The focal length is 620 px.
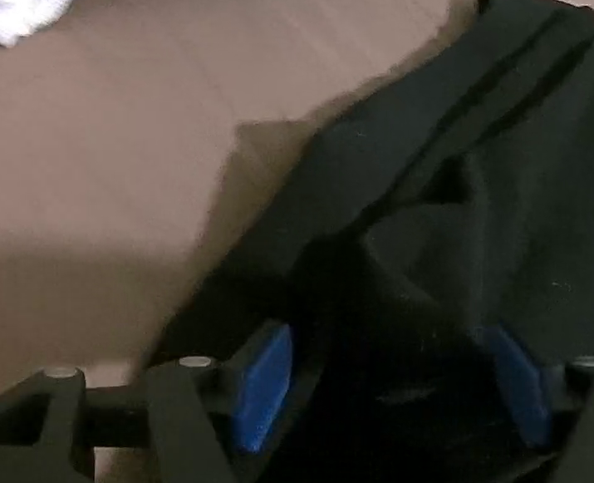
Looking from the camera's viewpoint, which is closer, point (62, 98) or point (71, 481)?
point (71, 481)

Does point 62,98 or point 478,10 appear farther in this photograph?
point 478,10

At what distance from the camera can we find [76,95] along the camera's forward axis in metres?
0.22

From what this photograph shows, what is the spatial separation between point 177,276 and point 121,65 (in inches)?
3.59

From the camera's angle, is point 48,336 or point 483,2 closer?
point 48,336

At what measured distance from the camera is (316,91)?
0.26 m

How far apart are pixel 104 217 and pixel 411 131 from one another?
12.6 centimetres

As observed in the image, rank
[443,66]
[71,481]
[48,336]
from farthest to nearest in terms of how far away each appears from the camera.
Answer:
[443,66] > [48,336] > [71,481]

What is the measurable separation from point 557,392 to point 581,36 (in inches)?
11.80

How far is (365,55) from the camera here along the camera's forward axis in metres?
0.28

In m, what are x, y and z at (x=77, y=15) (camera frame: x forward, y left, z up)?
(0.234, 0.093, 0.090)

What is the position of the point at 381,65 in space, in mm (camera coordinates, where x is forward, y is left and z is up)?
(285, -39, 83)

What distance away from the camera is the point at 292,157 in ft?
0.78

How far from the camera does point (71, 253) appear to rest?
0.19 metres

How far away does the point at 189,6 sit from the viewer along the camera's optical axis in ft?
0.85

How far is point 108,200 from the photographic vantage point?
20.1 centimetres

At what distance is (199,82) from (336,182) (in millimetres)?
71

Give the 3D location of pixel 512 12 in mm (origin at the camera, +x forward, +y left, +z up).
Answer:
(322, -120, 131)

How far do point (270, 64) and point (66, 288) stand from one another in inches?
5.22

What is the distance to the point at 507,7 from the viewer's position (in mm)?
322

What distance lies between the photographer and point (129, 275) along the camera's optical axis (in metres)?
0.19

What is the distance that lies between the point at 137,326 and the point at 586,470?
14.3 centimetres

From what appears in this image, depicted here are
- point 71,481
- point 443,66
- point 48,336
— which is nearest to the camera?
point 71,481
